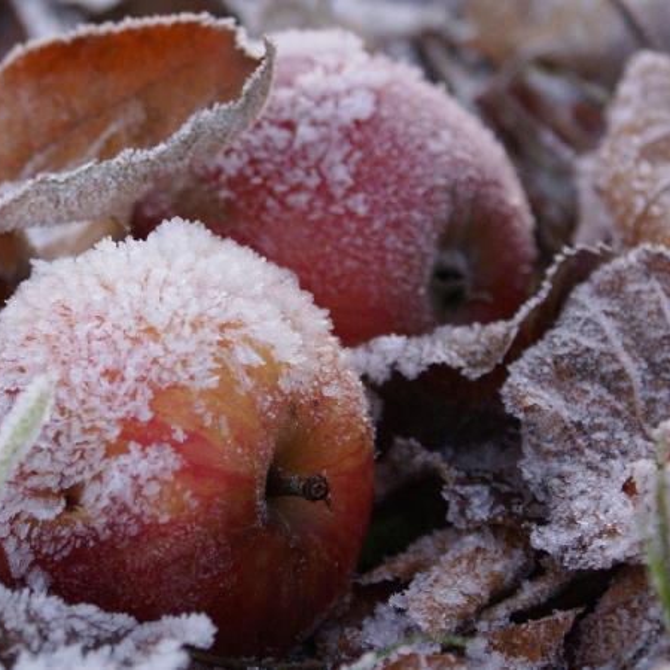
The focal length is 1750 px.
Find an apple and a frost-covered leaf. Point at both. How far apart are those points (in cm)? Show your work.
Apple: at (179, 438), depth ≈ 26.4 cm
Frost-covered leaf: at (97, 128), depth ≈ 33.4 cm
Difference across the image ≈ 5.7 cm
Depth difference = 33.4 − 26.4 = 7.0 cm
Distance = √(difference across the image² + depth difference²) = √(5.7² + 7.0²) = 9.0 cm
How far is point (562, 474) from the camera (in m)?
0.291
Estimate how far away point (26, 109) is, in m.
0.336
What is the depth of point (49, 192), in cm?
29.7
